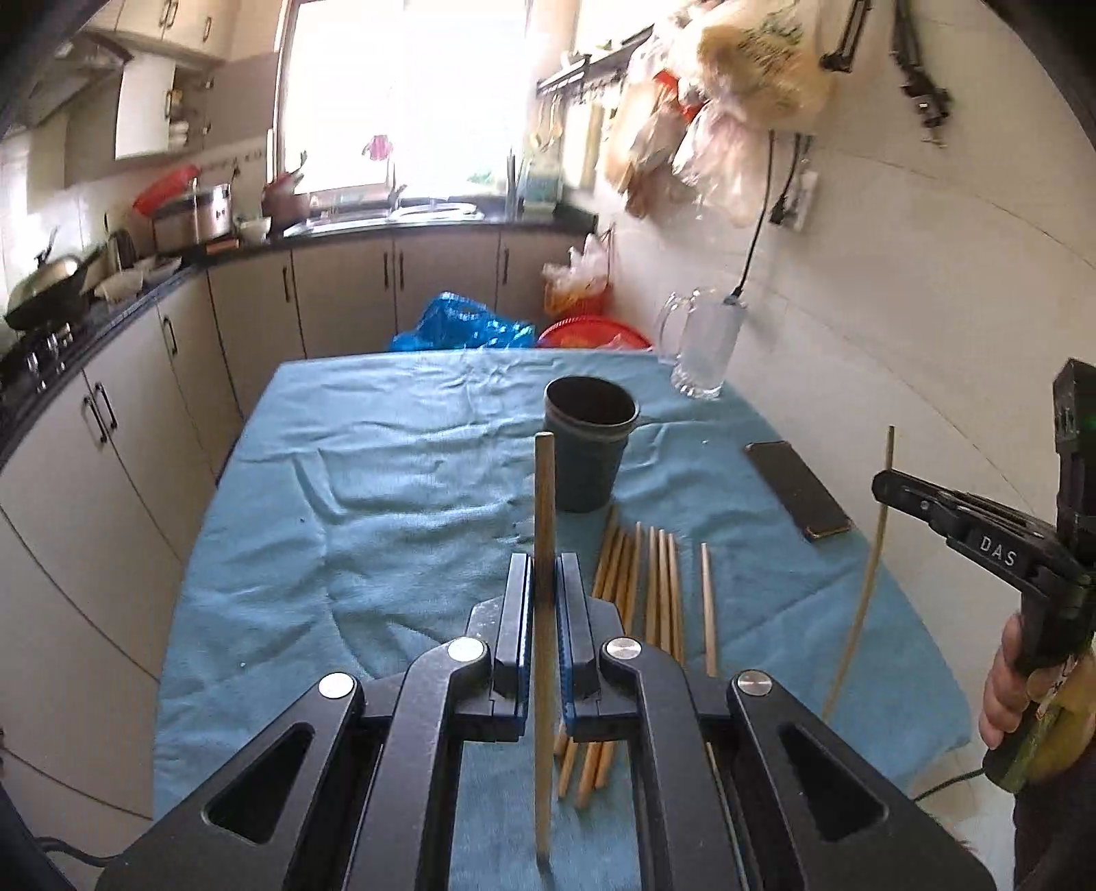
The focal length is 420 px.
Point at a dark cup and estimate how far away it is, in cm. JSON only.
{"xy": [583, 425], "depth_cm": 32.3}
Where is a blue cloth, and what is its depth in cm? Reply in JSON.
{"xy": [370, 508], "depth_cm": 35.6}
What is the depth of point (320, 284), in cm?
122.3
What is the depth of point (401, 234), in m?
1.209
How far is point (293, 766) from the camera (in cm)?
4.8
